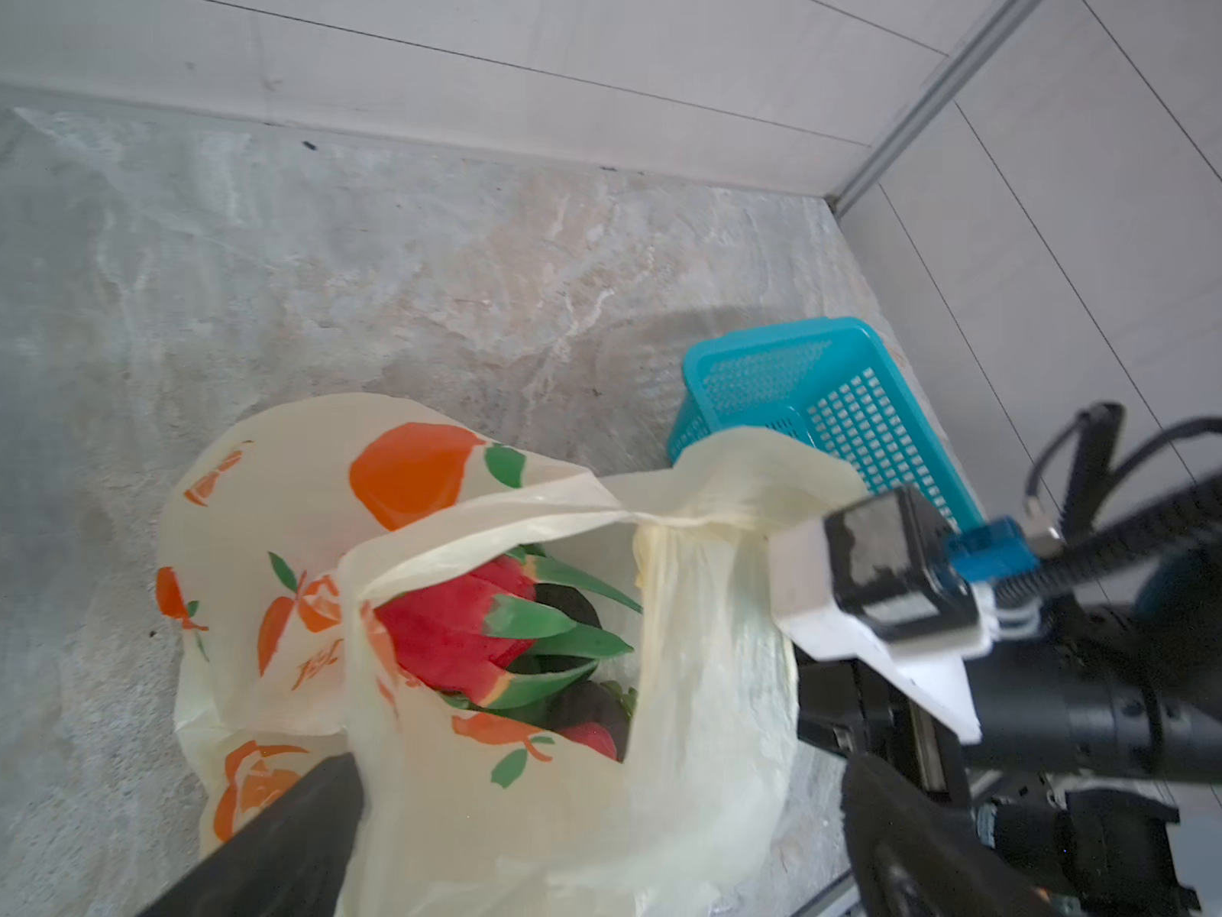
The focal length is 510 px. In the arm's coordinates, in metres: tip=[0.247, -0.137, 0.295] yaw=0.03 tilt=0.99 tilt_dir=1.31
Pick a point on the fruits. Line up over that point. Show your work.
Fruits: pixel (517, 660)
Spot straight below the gripper: (433, 751)
Error right in the picture ≈ 0.023 m
Error up in the picture ≈ 0.039 m
Picture right, in the arm's axes = (cos(yaw), sin(yaw)) = (cos(0.03), sin(0.03)) = (1.000, 0.030)
Picture up, in the arm's axes = (-sin(yaw), cos(yaw)) = (-0.030, 1.000)
Move = error right × picture right + error up × picture up = 0.023 × (1.000, 0.030) + 0.039 × (-0.030, 1.000) = (0.022, 0.040) m
Target = tip + move = (0.247, -0.137) + (0.022, 0.040) = (0.269, -0.097) m
Length of the move = √(0.022² + 0.040²) = 0.046 m
Lined up before moving (within 0.02 m)? 0.046 ≥ 0.02, so no
